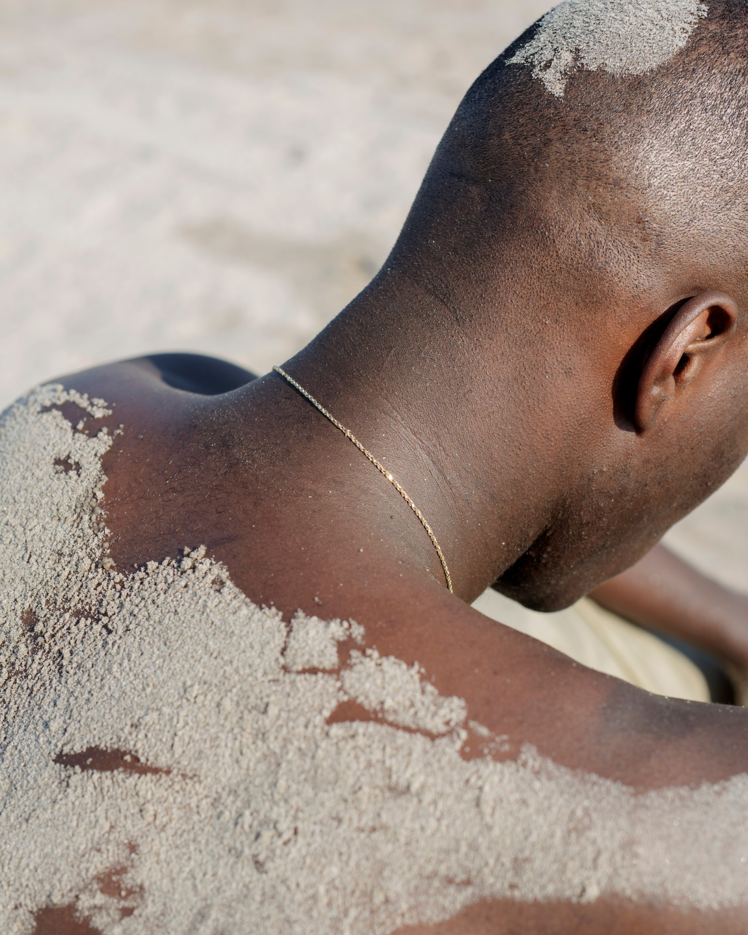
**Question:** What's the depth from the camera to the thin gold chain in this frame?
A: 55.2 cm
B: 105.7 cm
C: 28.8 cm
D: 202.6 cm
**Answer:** A: 55.2 cm

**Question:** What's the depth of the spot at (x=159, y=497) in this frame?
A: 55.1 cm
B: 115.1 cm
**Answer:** A: 55.1 cm

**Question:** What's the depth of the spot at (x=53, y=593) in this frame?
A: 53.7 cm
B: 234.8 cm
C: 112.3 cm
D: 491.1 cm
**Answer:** A: 53.7 cm

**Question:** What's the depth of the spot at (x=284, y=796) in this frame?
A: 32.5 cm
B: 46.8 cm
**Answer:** B: 46.8 cm

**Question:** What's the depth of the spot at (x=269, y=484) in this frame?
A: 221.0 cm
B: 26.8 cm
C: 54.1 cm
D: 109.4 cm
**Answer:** C: 54.1 cm

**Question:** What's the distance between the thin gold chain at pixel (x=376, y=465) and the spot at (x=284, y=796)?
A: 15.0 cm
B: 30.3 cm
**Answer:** A: 15.0 cm

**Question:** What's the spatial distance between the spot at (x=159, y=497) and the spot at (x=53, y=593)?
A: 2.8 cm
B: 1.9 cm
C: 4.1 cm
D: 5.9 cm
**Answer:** D: 5.9 cm

